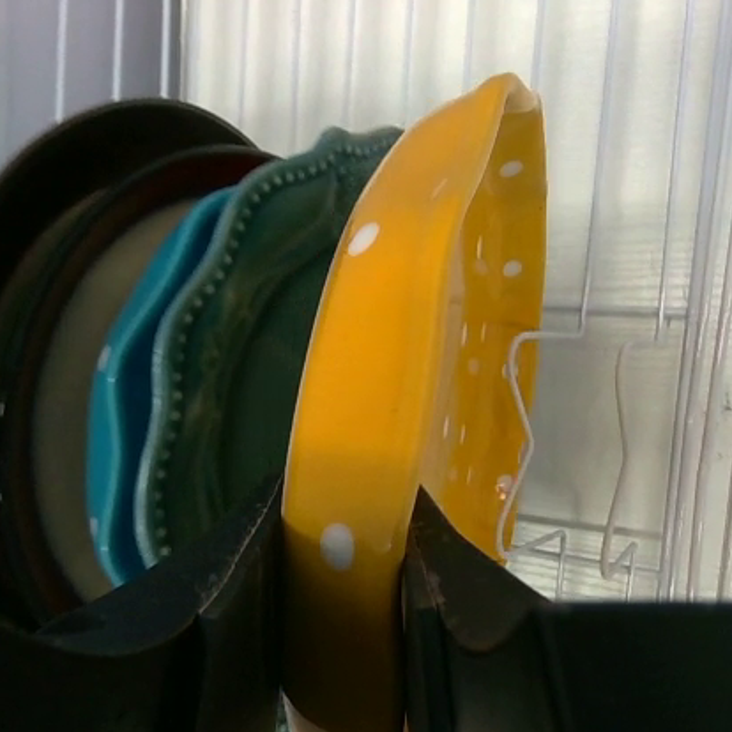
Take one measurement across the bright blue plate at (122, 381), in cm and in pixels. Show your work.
Real size ≈ 9.4 cm
Edges: (99, 559), (177, 226)
Size in pixels = √((177 - 99)² + (559 - 226)²) = 342 px
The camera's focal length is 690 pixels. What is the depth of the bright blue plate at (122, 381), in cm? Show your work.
Depth = focal length × real size / size in pixels = 690 × 9.4 / 342 = 19.0 cm
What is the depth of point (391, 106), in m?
0.346
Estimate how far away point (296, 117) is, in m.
0.368
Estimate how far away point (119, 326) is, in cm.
18.8
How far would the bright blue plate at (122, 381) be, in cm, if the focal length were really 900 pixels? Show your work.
Depth = focal length × real size / size in pixels = 900 × 9.4 / 342 = 24.7 cm
